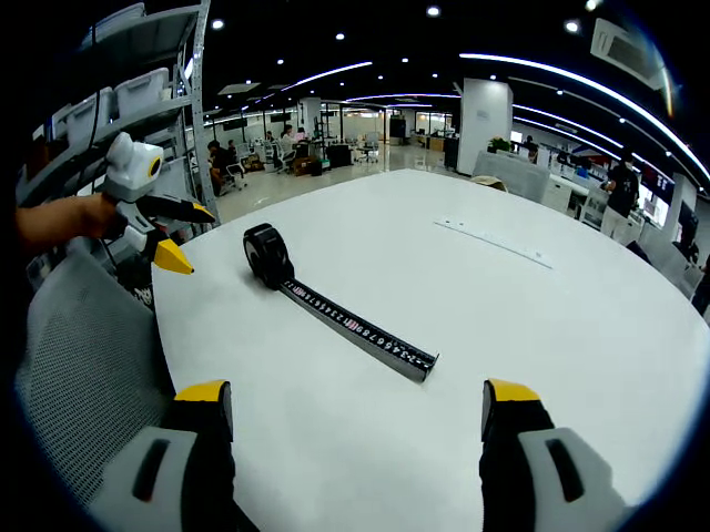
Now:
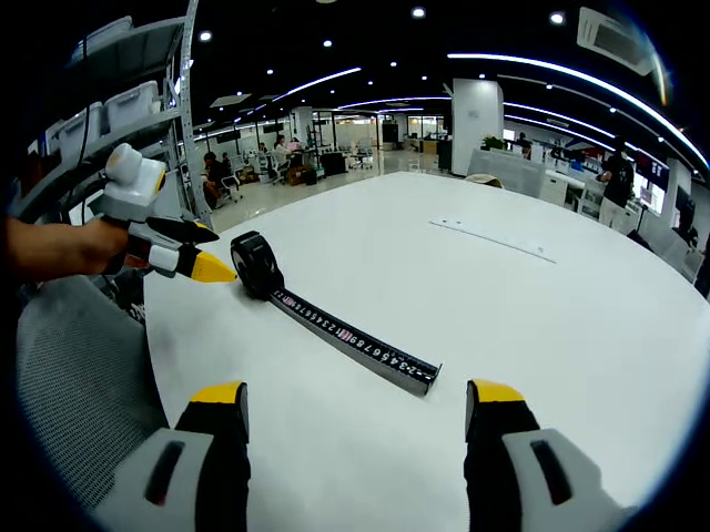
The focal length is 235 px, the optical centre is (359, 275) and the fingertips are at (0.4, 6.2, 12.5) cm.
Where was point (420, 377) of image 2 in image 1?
[419, 365]
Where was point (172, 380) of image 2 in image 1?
[184, 364]
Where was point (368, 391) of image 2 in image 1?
[372, 377]
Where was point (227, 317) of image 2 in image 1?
[238, 305]
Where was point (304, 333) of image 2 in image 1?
[313, 321]
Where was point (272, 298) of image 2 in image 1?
[282, 288]
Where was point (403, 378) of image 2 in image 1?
[404, 365]
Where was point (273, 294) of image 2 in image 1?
[284, 284]
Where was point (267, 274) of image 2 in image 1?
[279, 265]
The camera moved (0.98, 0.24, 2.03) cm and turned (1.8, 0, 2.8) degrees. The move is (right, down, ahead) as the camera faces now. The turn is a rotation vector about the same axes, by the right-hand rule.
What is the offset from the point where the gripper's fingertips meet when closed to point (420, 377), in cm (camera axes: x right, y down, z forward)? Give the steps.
Match in image 1: (419, 365)
Lens distortion: small
Corrected for the turn = (419, 365) rotated by (-1.8, 0, -2.8) degrees = (424, 370)
Disparity in y = 370 - 377 = -7 px, too small to triangulate
Depth by eye: about 18.6 cm
Right of the camera: about 5.3 cm
Down from the camera: about 8.9 cm
Offset = (right, down, depth) - fingertips = (5.3, 8.9, 18.6) - (0.4, 6.2, 12.5) = (4.9, 2.7, 6.1) cm
Between the fingers? no
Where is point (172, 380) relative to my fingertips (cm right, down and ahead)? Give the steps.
Match in image 1: (184, 364)
Lens distortion: too large to triangulate
Depth by eye: about 19.1 cm
Right of the camera: about -22.1 cm
Down from the camera: about 12.5 cm
Offset = (right, down, depth) - fingertips = (-22.1, 12.5, 19.1) - (0.4, 6.2, 12.5) = (-22.5, 6.3, 6.6) cm
Between the fingers? no
